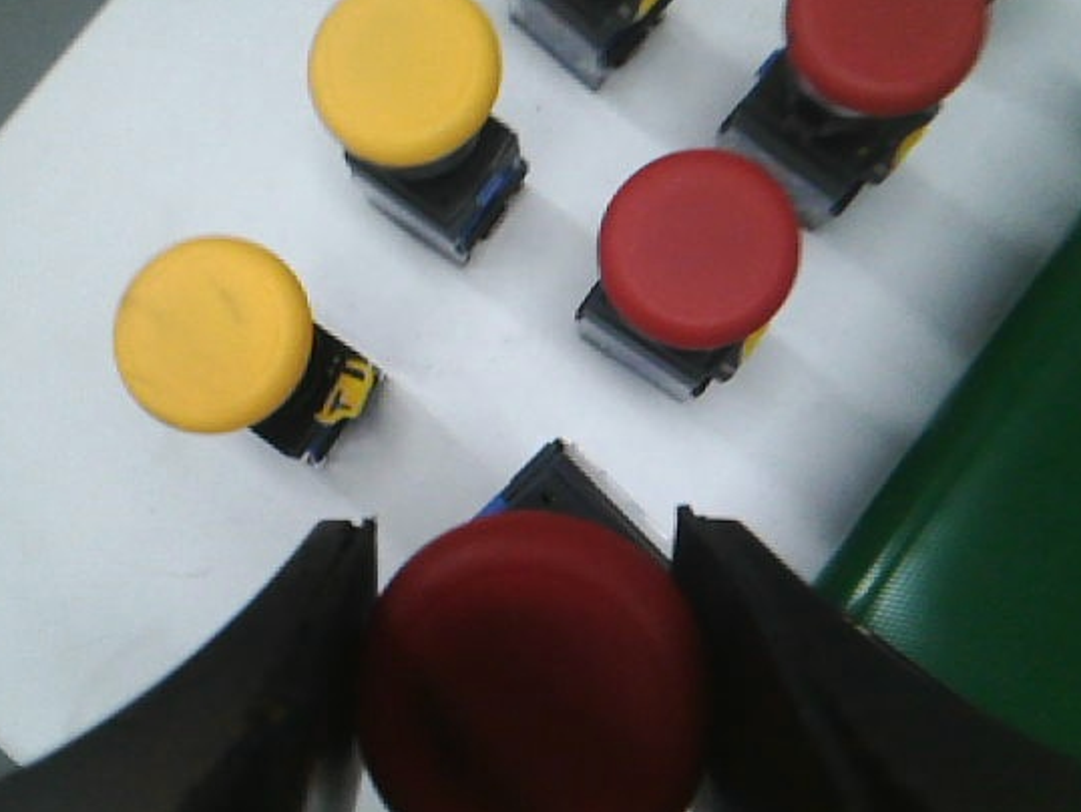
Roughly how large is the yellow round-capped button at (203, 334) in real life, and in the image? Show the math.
True size ≈ 3.7 cm
Edges: (115, 334), (312, 334)
Apparent size = 312 − 115 = 197 px
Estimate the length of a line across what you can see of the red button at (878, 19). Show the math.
True size ≈ 3.7 cm
Edges: (786, 19), (985, 19)
Apparent size = 985 − 786 = 199 px
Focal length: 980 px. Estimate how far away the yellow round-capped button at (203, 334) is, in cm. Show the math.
Distance = focal length × true size ÷ apparent size = 980 × 3.7 ÷ 197 = 18.4 cm
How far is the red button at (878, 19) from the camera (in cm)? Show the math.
Distance = focal length × true size ÷ apparent size = 980 × 3.7 ÷ 199 = 18.2 cm
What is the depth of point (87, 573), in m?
0.256
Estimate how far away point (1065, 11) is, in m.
0.267
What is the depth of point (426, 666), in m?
0.103
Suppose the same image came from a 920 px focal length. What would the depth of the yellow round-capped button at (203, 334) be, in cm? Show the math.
Distance = focal length × true size ÷ apparent size = 920 × 3.7 ÷ 197 = 17.3 cm
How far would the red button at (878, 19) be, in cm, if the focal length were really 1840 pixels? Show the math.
Distance = focal length × true size ÷ apparent size = 1840 × 3.7 ÷ 199 = 34.2 cm
